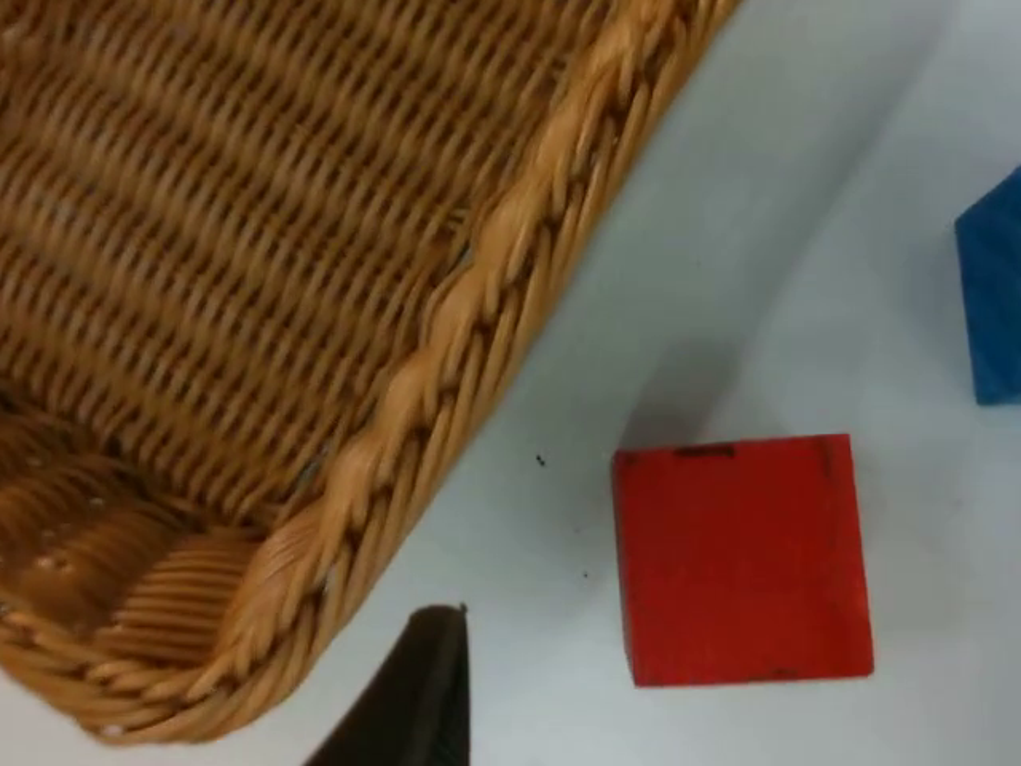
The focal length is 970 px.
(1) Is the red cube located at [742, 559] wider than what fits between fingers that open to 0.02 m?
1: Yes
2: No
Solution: 1
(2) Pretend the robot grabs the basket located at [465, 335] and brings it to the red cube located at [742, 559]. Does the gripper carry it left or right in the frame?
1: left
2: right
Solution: 2
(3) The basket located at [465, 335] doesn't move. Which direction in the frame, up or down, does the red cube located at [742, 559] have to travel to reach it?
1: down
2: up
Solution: 2
